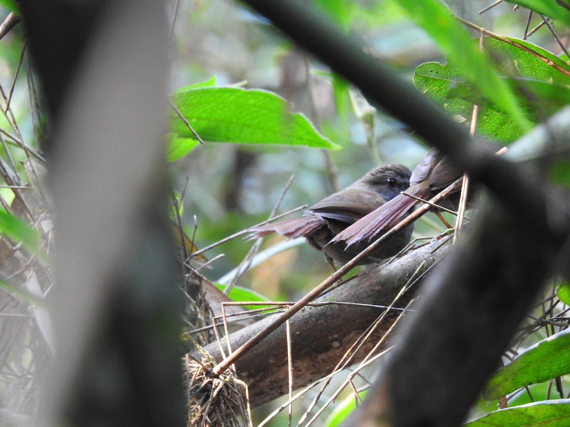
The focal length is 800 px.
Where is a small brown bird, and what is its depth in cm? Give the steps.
Location: (401, 203)
Opposite edges: (331, 242), (497, 145)
Span in the image = √((497 − 331)² + (242 − 145)²) = 192 px
True span ≈ 12.4 cm
Distance from the camera = focal length × true span / span in the image = 800 × 12.4 / 192 = 51.7 cm
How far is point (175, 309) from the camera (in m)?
0.275
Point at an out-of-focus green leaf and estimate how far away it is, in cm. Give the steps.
Location: (239, 120)
Opposite edges: (173, 113), (338, 147)
Span in the image = √((338 − 173)² + (147 − 113)²) = 168 px
True span ≈ 12.0 cm
Distance from the camera = focal length × true span / span in the image = 800 × 12.0 / 168 = 57.1 cm
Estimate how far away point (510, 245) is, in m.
0.269
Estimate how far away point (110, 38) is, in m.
0.265
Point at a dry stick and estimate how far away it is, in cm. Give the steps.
Location: (328, 282)
Opposite edges: (213, 373), (460, 180)
Span in the image = √((460 − 213)² + (373 − 180)²) = 313 px
True span ≈ 17.7 cm
Distance from the camera = focal length × true span / span in the image = 800 × 17.7 / 313 = 45.2 cm
